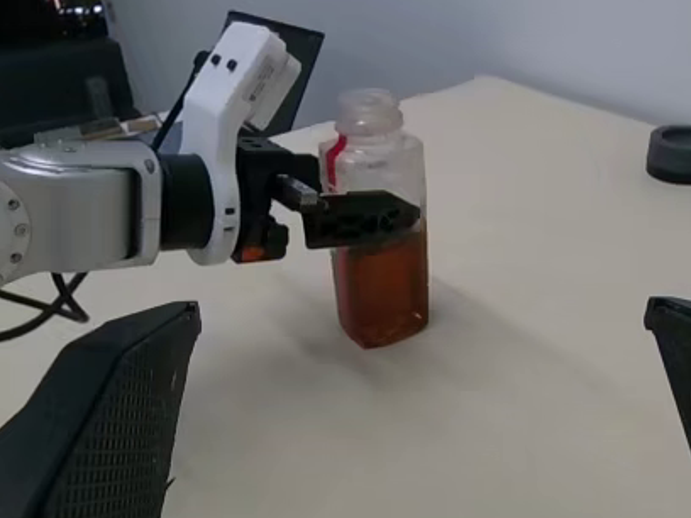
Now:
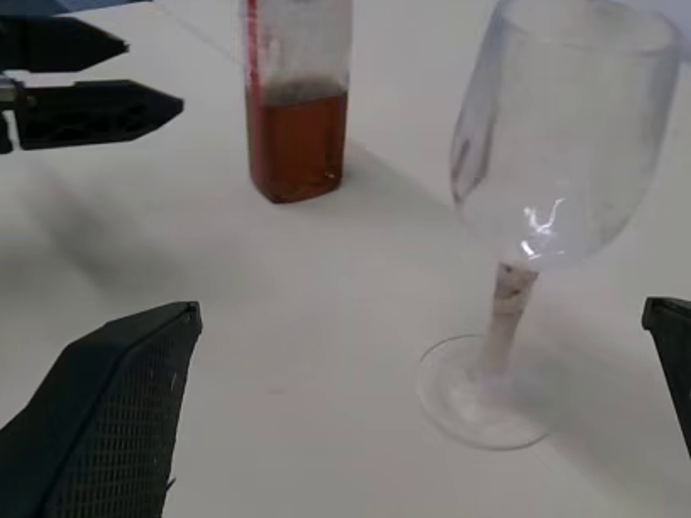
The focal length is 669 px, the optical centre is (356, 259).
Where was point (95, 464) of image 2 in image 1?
on the gripper
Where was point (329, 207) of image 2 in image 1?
[418, 346]
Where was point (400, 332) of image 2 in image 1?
[498, 475]
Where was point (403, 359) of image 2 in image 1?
[504, 504]
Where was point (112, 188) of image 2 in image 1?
[215, 342]
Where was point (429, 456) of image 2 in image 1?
out of view
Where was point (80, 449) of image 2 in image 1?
on the gripper
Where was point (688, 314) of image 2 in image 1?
on the gripper
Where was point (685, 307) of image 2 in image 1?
on the gripper
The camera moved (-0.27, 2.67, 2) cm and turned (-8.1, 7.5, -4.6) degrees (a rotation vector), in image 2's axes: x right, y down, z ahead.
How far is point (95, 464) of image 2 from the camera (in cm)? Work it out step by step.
Same point in image 1: it moves with the camera, so can't triangulate
Depth by eye ~ 6.6 cm
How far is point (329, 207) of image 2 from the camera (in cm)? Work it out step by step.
Same point in image 1: (418, 346)
Lens distortion: small
With the camera's turn undone = (418, 346) rotated by (8.1, -7.5, 4.6) degrees = (327, 252)
Disparity in y = 252 - 207 = 45 px
Pixels from centre = 252 - 259 = -7 px
Depth = (focal length * move down - pixels from centre * move ahead) / disparity = (669 * 2.67 - (-7) * 2) / 45 = (1786.23 - (-14)) / 45 = 1800.23 / 45 = 40.0 cm
